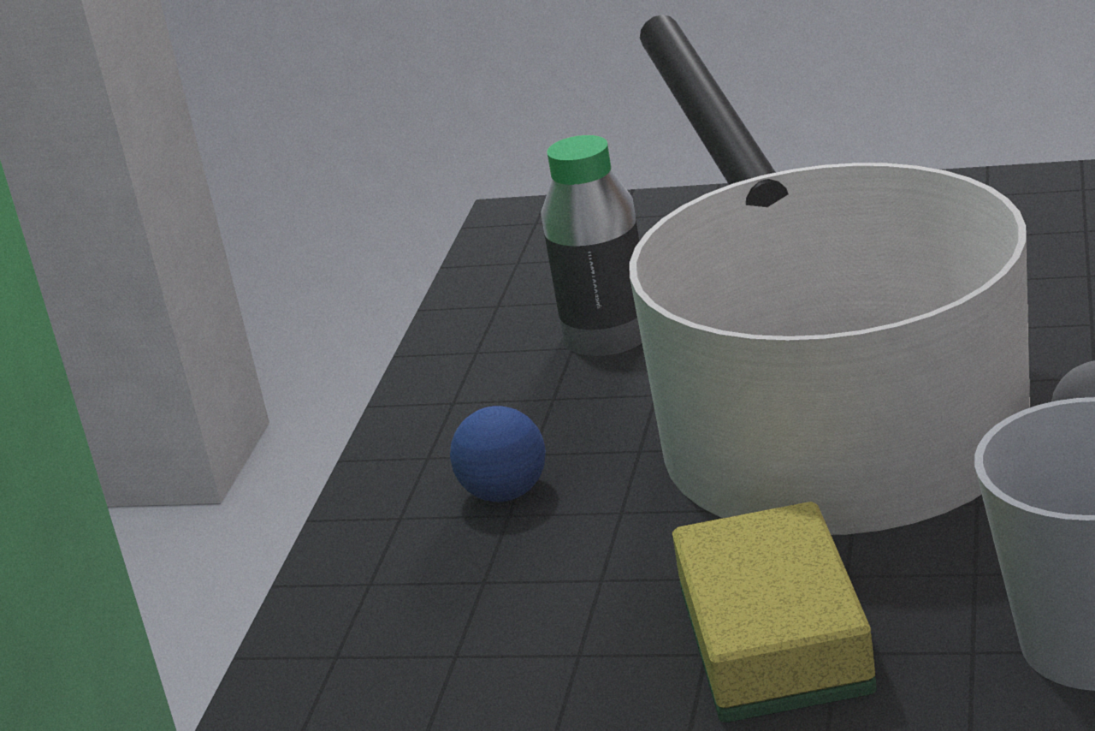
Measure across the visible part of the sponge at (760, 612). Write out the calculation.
Actual span ≈ 6.2 cm
Edges: (692, 626), (855, 594)
Span in pixels = sqrt((855 - 692)^2 + (626 - 594)^2) = 166 px
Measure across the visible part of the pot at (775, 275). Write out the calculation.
Actual span ≈ 16.8 cm
Edges: (629, 269), (1027, 287)
Span in pixels = sqrt((1027 - 629)^2 + (287 - 269)^2) = 398 px
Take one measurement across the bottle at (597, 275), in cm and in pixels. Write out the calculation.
Actual span ≈ 11.0 cm
Edges: (575, 136), (610, 354)
Span in pixels = sqrt((610 - 575)^2 + (354 - 136)^2) = 221 px
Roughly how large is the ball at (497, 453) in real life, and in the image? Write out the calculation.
Actual span ≈ 4.2 cm
Edges: (497, 406), (497, 501)
Span in pixels = 501 - 406 = 95 px
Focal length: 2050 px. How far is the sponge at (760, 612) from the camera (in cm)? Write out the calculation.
Distance from the camera = focal length * actual span / span in pixels = 2050 * 6.2 / 166 = 76.6 cm
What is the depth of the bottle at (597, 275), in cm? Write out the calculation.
Distance from the camera = focal length * actual span / span in pixels = 2050 * 11.0 / 221 = 102.0 cm
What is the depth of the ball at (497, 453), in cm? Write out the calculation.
Distance from the camera = focal length * actual span / span in pixels = 2050 * 4.2 / 95 = 90.6 cm
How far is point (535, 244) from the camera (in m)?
1.159
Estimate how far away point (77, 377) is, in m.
2.429
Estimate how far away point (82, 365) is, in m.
2.419
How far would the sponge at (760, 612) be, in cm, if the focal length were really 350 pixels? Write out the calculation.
Distance from the camera = focal length * actual span / span in pixels = 350 * 6.2 / 166 = 13.1 cm
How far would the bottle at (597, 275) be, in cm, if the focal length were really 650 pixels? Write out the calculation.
Distance from the camera = focal length * actual span / span in pixels = 650 * 11.0 / 221 = 32.4 cm
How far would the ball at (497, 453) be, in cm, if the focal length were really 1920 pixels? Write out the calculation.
Distance from the camera = focal length * actual span / span in pixels = 1920 * 4.2 / 95 = 84.9 cm
